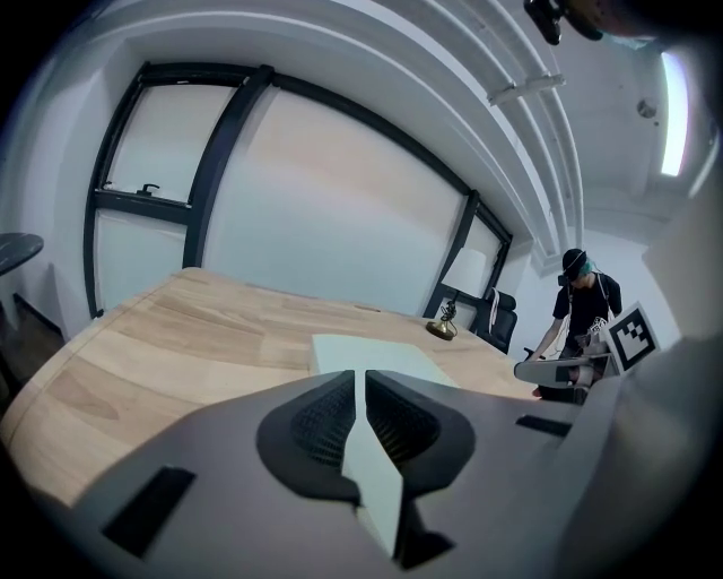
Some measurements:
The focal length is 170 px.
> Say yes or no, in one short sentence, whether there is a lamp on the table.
Yes, there is a lamp on the table.
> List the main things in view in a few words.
Wooden table, lamp, windows, chair, person, gripper, ceiling pipes
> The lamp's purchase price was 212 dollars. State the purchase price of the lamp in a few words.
212 dollars
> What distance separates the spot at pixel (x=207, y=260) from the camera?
About 28.1 in.
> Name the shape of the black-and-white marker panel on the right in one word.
Square
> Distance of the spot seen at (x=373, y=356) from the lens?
About 10.8 in.
